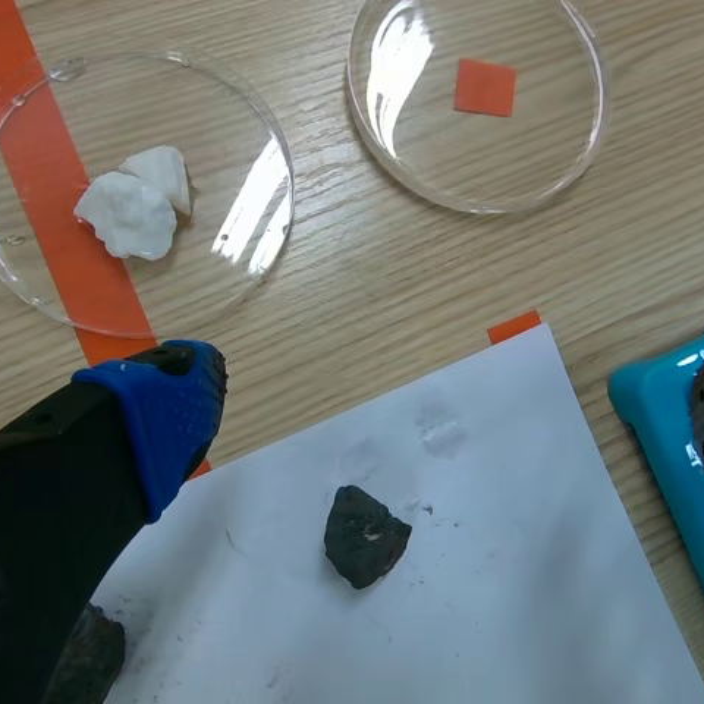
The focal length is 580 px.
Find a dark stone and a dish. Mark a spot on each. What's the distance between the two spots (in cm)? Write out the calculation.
Dark stone: at (367, 536), depth ≈ 16.3 cm
Dish: at (235, 220), depth ≈ 18.2 cm
Difference across the image ≈ 10.3 cm
Depth difference = 18.2 - 16.3 = 1.9 cm
Distance = √(difference across the image² + depth difference²) = √(10.3² + 1.9²) = 10.5 cm
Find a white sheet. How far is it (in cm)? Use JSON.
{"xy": [536, 588], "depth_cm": 18.4}
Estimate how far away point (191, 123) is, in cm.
18.3
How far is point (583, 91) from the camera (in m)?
0.21
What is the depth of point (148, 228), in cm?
16.7
